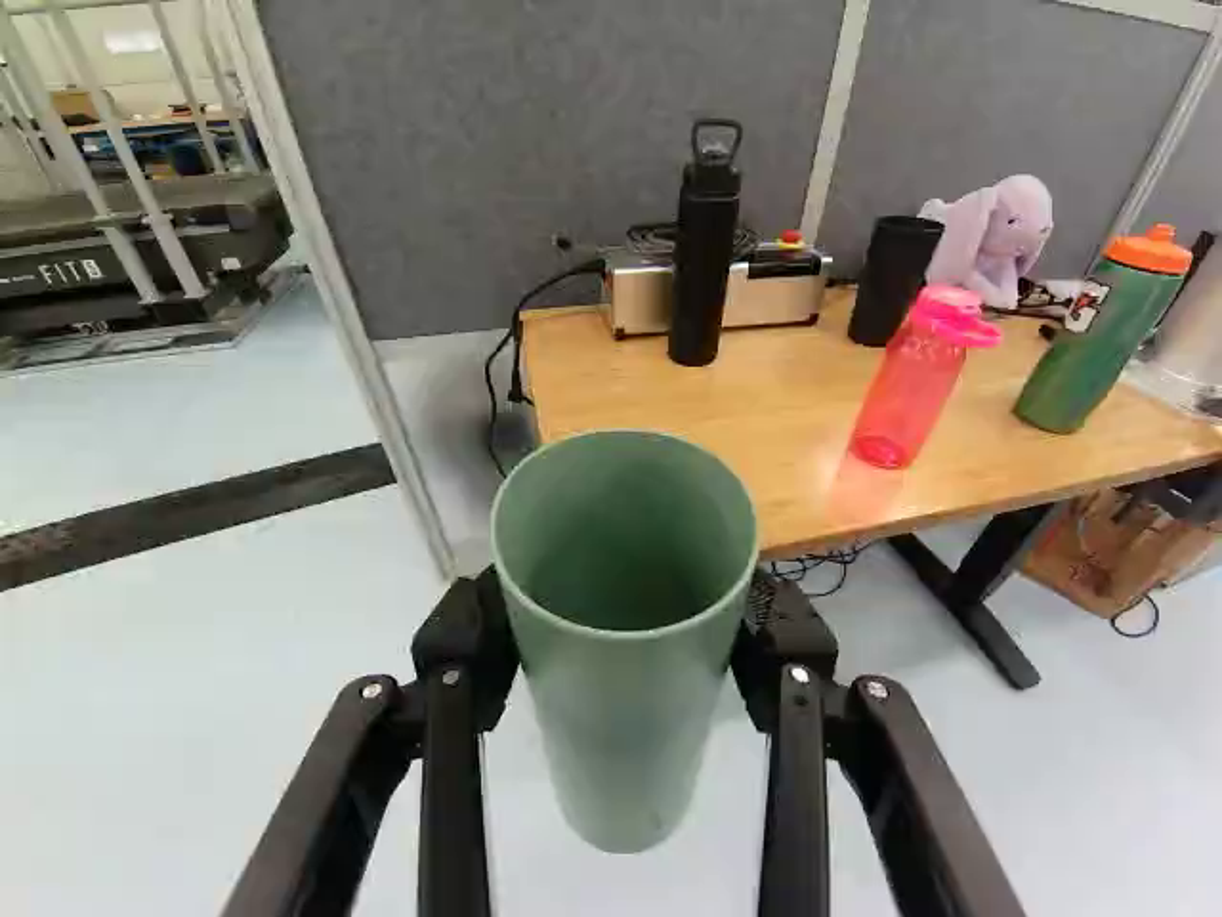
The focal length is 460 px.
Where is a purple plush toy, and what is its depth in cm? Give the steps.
Position in the image: (993, 239)
Edge pixels: (986, 188), (986, 306)
Apparent size = 306 − 188 = 118 px
Real size ≈ 18.7 cm
Depth = focal length × real size / apparent size = 460 × 18.7 / 118 = 72.9 cm
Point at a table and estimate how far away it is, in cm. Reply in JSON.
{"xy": [774, 419], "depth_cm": 55.4}
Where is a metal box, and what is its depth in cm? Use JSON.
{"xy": [774, 289], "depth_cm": 71.3}
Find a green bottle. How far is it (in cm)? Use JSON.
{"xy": [1102, 335], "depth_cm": 46.0}
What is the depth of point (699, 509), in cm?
15.4
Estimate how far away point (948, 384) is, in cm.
41.8
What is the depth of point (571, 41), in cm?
63.9
